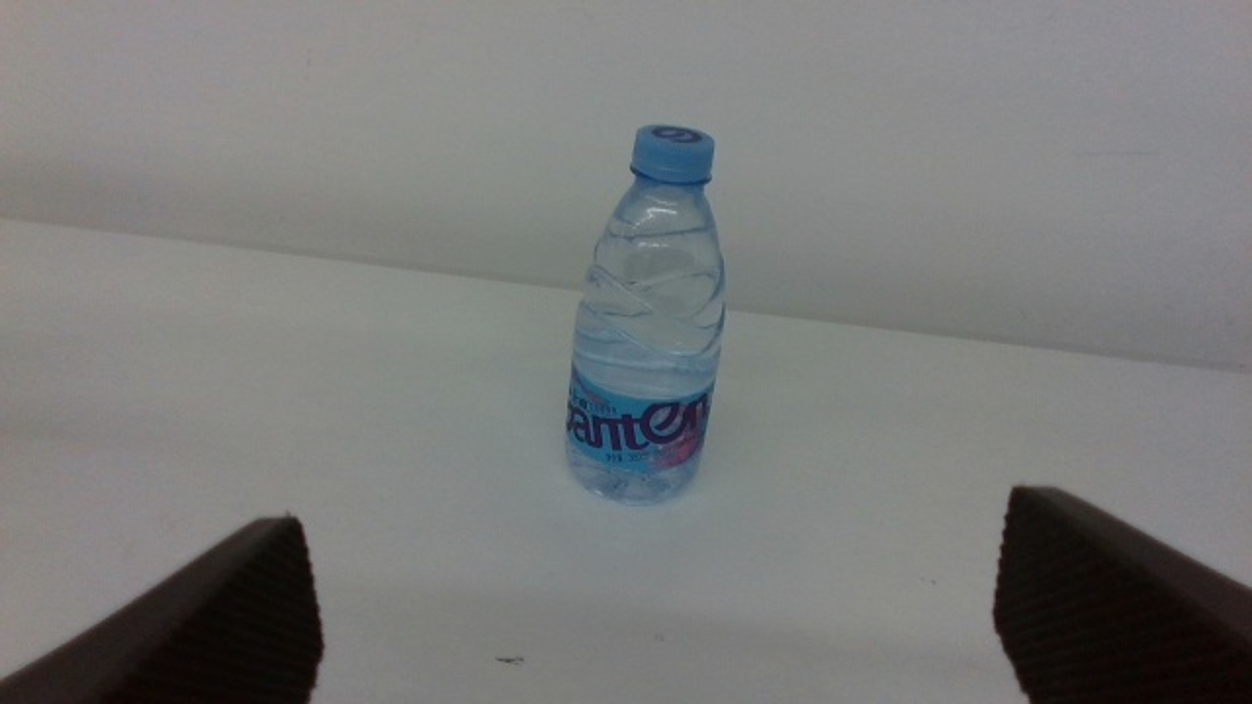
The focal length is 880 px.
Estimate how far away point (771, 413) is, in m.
0.499
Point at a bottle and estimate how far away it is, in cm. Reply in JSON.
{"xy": [650, 319], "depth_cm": 34.6}
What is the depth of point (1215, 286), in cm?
66.3
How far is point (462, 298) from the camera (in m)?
0.573
